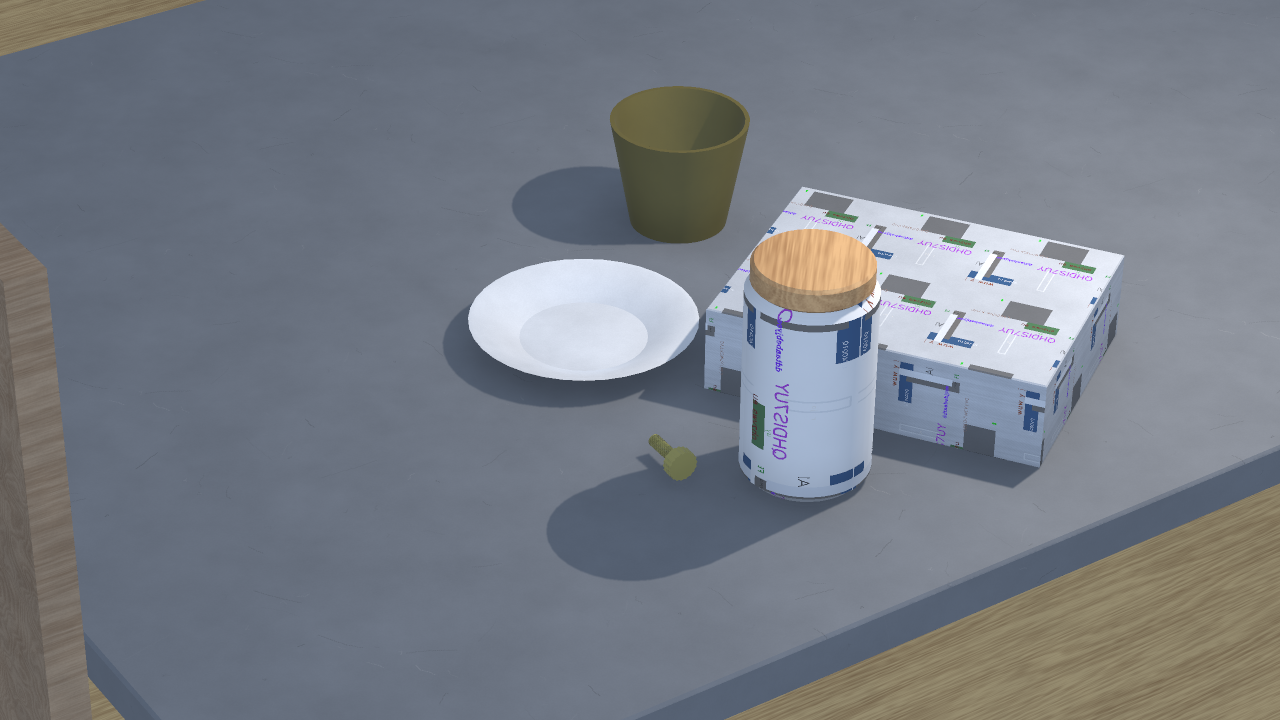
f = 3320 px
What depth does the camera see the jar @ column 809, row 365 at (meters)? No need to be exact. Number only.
1.9

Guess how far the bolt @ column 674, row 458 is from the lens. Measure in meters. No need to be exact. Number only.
1.9

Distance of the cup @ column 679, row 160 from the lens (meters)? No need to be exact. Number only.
2.1

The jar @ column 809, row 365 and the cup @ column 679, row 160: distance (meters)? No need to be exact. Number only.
0.3

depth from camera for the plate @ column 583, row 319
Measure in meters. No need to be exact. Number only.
2.1

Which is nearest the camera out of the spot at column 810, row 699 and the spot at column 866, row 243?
spot at column 866, row 243

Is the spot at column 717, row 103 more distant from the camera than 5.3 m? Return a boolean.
false

